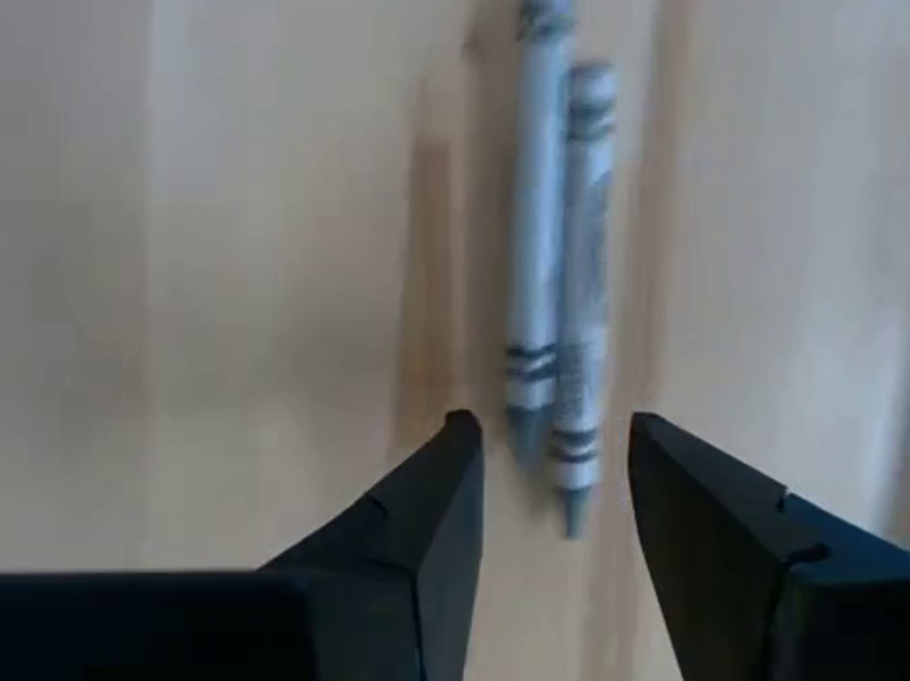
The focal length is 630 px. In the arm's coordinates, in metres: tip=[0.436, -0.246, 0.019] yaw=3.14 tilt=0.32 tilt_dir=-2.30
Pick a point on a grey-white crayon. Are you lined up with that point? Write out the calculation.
Grey-white crayon: pixel (592, 78)
Spot straight below the gripper: (545, 420)
Gap right in the image ≈ 0.008 m
Gap up in the image ≈ 0.063 m
Image right, in the arm's axes = (cos(yaw), sin(yaw)) = (cos(3.14), sin(3.14)) = (-1.000, 0.002)
Image up, in the arm's axes = (-sin(yaw), cos(yaw)) = (-0.002, -1.000)
Move = gap right * image right + gap up * image up = 0.008 * (-1.000, 0.002) + 0.063 * (-0.002, -1.000) = (-0.008, -0.063) m
Target = tip + move = (0.436, -0.246) + (-0.008, -0.063) = (0.428, -0.309) m
Distance to move = sqrt((-0.008)^2 + (-0.063)^2) = 0.064 m
Lined up (within 0.02 m)? 0.064 >= 0.02, so no
